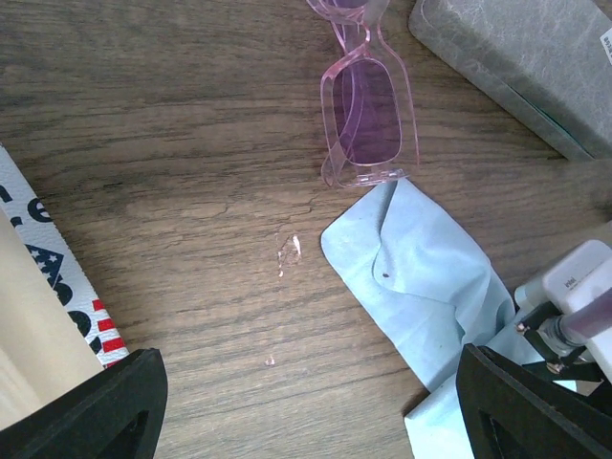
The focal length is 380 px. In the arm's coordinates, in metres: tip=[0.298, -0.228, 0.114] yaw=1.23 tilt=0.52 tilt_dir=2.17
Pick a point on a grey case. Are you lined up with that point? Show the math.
Grey case: at (534, 54)
Spot straight below the gripper: (246, 296)
Error right in the image ≈ 0.153 m
Error up in the image ≈ 0.130 m
Image right, in the arm's axes = (cos(yaw), sin(yaw)) = (cos(1.23), sin(1.23)) = (0.334, 0.942)
Image up, in the arm's axes = (-sin(yaw), cos(yaw)) = (-0.942, 0.334)
Move = error right × image right + error up × image up = 0.153 × (0.334, 0.942) + 0.130 × (-0.942, 0.334) = (-0.071, 0.188) m
Goal = tip + move = (0.298, -0.228) + (-0.071, 0.188) = (0.227, -0.040) m
Length of the move = √((-0.071)² + 0.188²) = 0.201 m
Lined up (within 0.02 m)? 0.201 ≥ 0.02, so no
